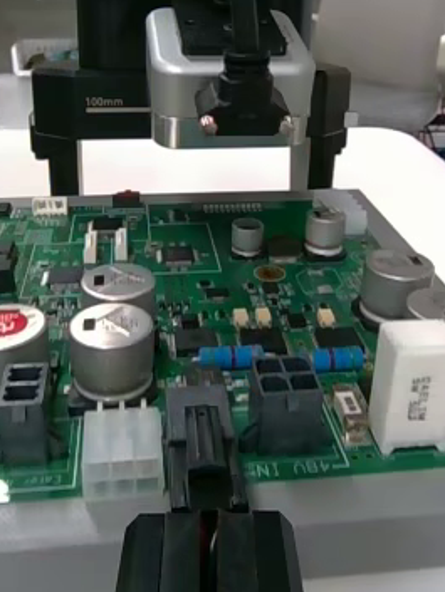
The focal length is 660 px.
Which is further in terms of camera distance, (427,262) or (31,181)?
(31,181)

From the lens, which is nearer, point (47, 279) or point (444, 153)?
point (47, 279)

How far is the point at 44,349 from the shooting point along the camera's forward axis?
0.147 meters

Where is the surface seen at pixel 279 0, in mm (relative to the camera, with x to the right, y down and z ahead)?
(18, -92, 196)

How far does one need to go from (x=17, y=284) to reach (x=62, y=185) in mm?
72

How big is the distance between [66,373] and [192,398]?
40 mm

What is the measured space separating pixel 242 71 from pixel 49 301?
0.286ft

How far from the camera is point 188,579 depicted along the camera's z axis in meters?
0.096

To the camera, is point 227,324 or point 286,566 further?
point 227,324

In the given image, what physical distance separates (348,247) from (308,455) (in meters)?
0.097

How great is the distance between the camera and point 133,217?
235mm

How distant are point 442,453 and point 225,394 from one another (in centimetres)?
4.5

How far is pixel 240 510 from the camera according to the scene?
11.2 centimetres

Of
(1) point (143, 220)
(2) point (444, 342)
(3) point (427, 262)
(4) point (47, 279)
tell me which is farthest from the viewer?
(1) point (143, 220)

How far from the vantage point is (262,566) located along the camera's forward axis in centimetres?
9.7

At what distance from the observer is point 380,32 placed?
2.163 m

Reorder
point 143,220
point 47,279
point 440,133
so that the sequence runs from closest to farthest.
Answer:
point 47,279
point 143,220
point 440,133

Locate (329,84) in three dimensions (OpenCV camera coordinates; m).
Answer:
(0.038, -0.075, 0.227)

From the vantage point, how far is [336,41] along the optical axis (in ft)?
7.252

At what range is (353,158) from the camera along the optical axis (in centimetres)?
76.1

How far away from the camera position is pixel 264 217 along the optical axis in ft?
0.770

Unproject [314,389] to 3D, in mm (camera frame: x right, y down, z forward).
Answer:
(18, 18, 130)
